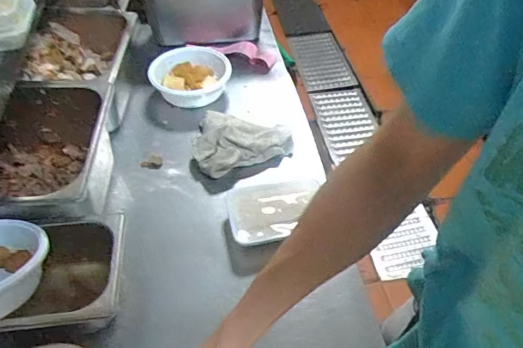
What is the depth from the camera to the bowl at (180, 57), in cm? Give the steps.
Edges: (147, 75), (231, 75)
Real size across the line of sight: about 18.0 cm
Apparent size = 231 - 147 = 84 px
Focal length: about 430 px
Distance from the camera = focal length * real size / apparent size = 430 * 18.0 / 84 = 92.1 cm
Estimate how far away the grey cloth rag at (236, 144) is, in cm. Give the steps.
Edges: (196, 136), (289, 155)
Real size across the line of sight: about 18.1 cm
Apparent size = sqrt((289 - 196)^2 + (155 - 136)^2) = 95 px
Distance from the camera = focal length * real size / apparent size = 430 * 18.1 / 95 = 81.9 cm
